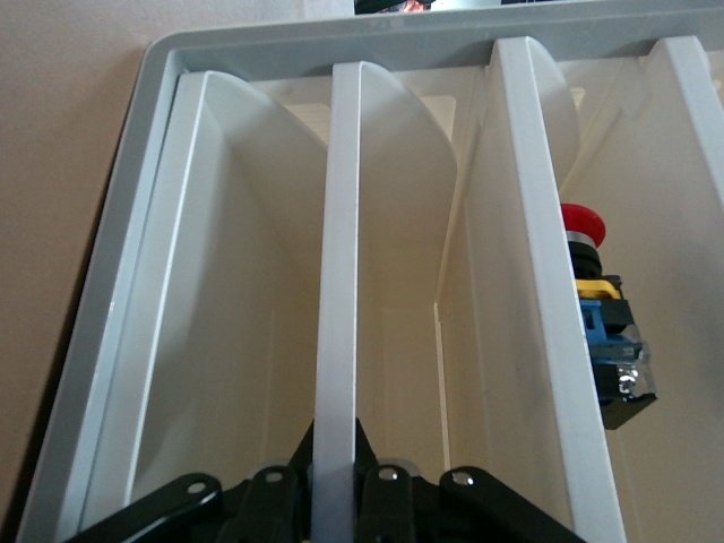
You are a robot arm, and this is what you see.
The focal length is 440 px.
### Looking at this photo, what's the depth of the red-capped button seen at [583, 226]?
0.171 metres

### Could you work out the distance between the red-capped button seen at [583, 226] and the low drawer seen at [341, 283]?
0.098 metres

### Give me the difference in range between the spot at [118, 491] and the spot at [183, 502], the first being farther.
0.024 metres

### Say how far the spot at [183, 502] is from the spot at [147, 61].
0.171 metres

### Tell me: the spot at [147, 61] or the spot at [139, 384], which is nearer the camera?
the spot at [139, 384]

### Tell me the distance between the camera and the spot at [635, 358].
0.136 metres

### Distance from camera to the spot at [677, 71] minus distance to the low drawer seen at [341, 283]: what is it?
0.024 metres

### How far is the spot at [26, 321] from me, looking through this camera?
0.125 metres

